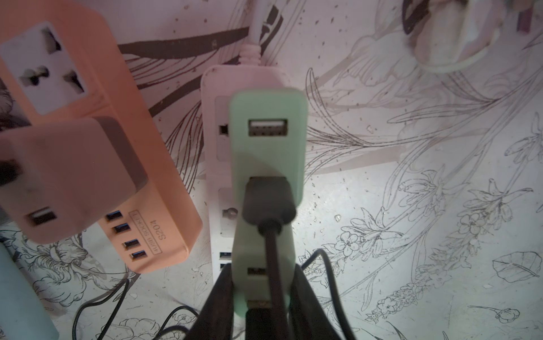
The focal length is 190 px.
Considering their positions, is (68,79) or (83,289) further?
(83,289)

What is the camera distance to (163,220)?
0.402 feet

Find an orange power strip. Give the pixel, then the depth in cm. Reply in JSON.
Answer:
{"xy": [147, 164], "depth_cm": 11.5}

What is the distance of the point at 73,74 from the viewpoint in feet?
0.32

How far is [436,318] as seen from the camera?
19.3cm

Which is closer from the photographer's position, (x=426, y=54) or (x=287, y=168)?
(x=287, y=168)

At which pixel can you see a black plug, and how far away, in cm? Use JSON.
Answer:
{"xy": [260, 319], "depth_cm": 6.8}

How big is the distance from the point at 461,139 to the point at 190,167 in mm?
199

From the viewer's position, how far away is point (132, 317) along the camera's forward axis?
19.6cm

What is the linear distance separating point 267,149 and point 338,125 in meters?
0.09

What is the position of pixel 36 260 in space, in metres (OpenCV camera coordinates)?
(-0.207, 0.080, 0.174)

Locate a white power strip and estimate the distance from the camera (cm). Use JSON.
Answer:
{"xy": [212, 176], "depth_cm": 11.3}

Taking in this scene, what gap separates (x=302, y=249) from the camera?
167 mm

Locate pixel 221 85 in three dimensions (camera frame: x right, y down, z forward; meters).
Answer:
(-0.021, -0.039, 0.098)

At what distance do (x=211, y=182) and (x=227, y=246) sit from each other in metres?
0.04

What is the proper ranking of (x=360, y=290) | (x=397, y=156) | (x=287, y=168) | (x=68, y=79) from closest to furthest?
1. (x=287, y=168)
2. (x=68, y=79)
3. (x=397, y=156)
4. (x=360, y=290)

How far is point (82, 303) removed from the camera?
190 mm

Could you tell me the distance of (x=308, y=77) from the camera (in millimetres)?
125

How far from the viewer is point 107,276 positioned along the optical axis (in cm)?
17.9

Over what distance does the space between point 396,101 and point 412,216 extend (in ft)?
0.30
